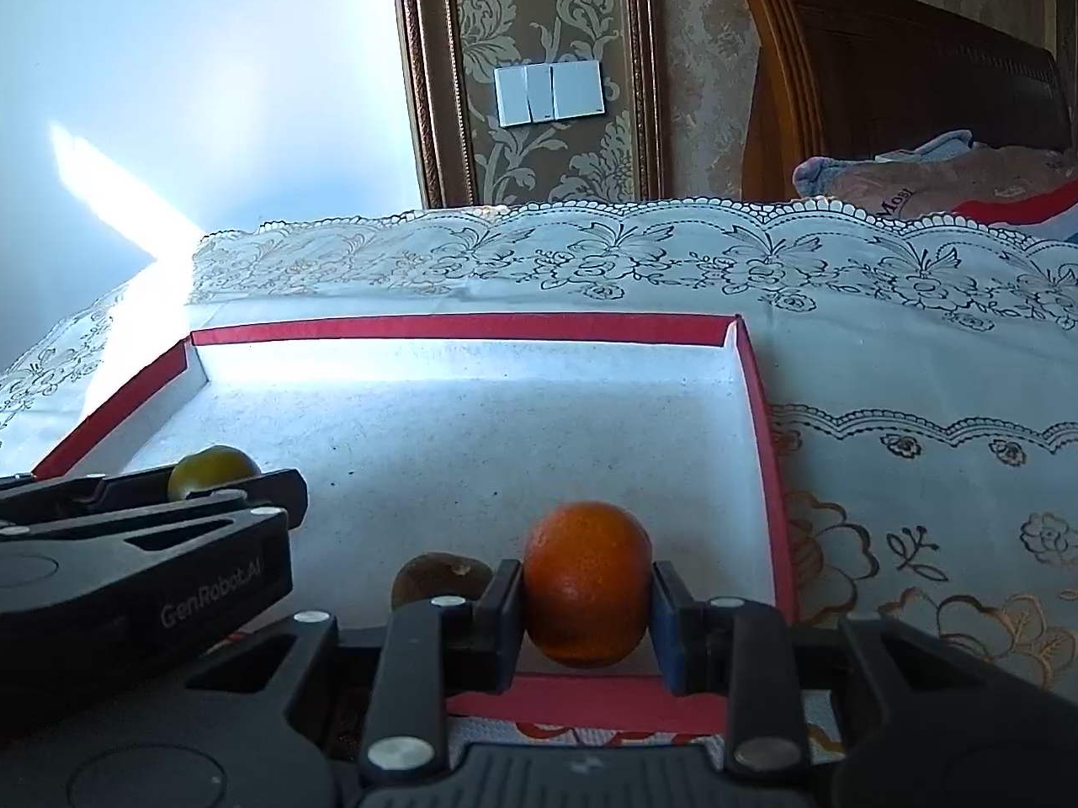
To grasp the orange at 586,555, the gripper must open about 2.6 centimeters.
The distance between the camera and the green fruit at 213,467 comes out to 16.5 centimeters.
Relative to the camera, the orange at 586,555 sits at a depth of 12.9 centimeters.
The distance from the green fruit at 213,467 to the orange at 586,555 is 11.9 centimeters.
